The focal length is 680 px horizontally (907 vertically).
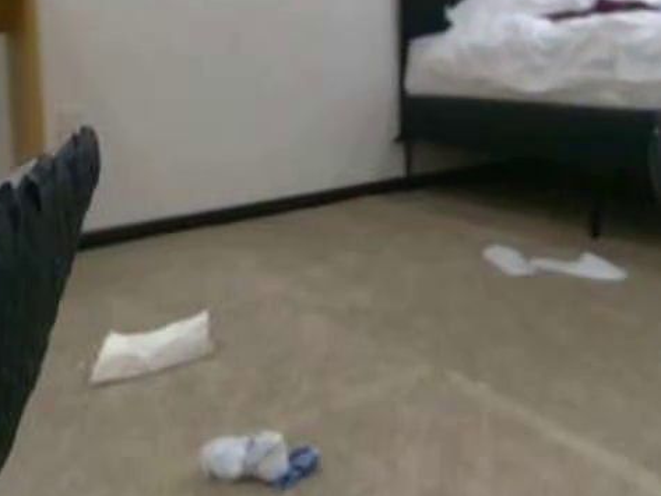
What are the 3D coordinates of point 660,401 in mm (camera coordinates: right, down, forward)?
(607, 209, 1287)

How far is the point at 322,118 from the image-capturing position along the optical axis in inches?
111.97

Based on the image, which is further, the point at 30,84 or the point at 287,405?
the point at 30,84

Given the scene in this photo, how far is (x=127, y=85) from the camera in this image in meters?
2.407

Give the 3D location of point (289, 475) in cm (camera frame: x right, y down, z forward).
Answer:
(-6.4, 26.6, 110.5)

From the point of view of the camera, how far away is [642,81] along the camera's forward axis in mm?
2052

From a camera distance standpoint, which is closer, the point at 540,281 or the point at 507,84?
the point at 540,281

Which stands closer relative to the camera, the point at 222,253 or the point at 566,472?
the point at 566,472

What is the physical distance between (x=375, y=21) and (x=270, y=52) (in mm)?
524

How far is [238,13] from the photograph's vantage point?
2.594 metres

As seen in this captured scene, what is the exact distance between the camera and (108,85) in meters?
2.368

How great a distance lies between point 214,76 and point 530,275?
1304 mm

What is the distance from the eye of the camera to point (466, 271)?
2020 mm

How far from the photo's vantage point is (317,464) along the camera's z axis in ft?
3.715

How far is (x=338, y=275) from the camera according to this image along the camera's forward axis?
6.696ft

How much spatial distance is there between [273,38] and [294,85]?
0.171 metres

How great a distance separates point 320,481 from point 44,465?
1.533 feet
